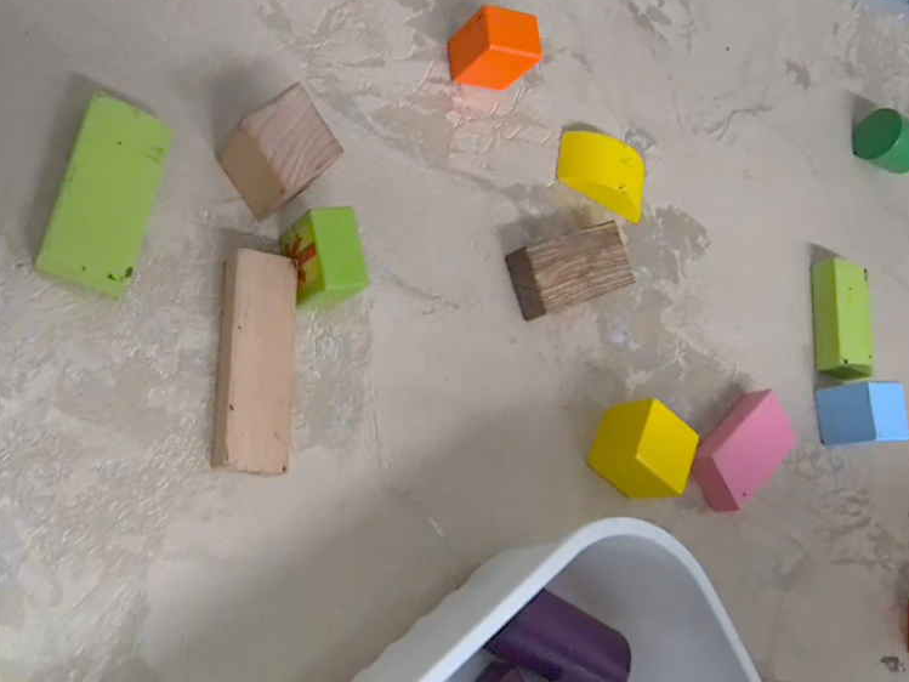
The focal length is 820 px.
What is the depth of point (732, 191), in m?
0.440
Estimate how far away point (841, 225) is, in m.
0.480
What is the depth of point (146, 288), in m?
0.285
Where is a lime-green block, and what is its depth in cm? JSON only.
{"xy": [104, 205], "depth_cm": 26.9}
